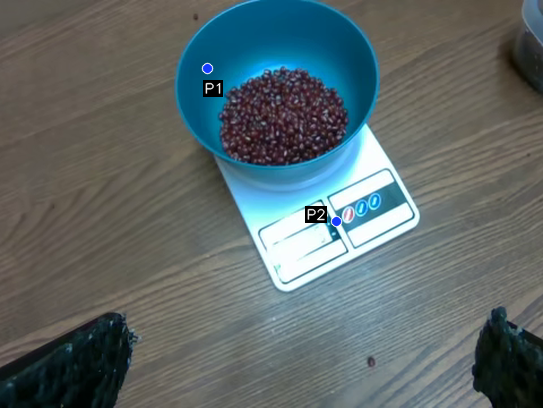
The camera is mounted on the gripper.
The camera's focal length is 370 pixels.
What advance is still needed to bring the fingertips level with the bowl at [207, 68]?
11.3 inches
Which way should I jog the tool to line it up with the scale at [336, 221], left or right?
right
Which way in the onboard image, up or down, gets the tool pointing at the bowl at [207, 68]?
up
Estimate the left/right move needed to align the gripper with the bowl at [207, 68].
left 3.7 inches
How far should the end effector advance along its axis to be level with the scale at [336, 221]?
9.2 inches
